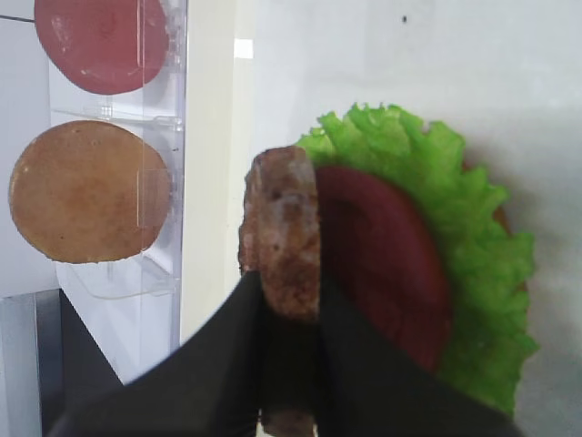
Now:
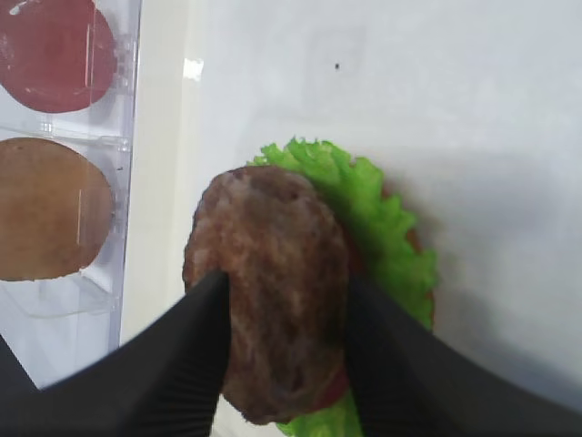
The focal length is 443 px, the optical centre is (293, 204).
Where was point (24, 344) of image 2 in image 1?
[96, 321]
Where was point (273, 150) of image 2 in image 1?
[331, 120]
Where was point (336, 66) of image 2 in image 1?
[404, 19]
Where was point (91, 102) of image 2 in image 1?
[144, 82]
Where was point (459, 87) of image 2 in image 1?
[562, 30]
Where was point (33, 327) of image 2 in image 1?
[103, 305]
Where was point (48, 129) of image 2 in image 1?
[109, 113]
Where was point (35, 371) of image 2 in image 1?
[106, 348]
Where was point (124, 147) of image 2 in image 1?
[178, 128]
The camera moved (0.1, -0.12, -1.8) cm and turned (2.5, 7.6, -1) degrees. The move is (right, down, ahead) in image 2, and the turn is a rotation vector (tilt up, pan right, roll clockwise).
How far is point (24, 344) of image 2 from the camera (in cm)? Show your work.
Same point in image 1: (96, 321)
Lens distortion: small
Without the rotation = (96, 321) rotated by (-2.5, -7.6, 1) degrees = (15, 347)
Disparity in x = 15 - 24 = -9 px, too small to triangulate
Depth by eye ~ 51.6 cm
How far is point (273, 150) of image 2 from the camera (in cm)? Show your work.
Same point in image 1: (331, 120)
Lens distortion: small
Without the rotation = (331, 120) rotated by (-2.5, -7.6, 1) degrees = (273, 140)
Disparity in y = 140 - 150 = -10 px
Pixels from centre = 140 - 204 = -64 px
Depth = (focal length * move down - pixels from centre * move ahead) / disparity = (443 * (-0.12) - (-64) * (-1.8)) / (-10) = (-53.16 - 115.2) / (-10) = -168.36 / (-10) = 16.8 cm
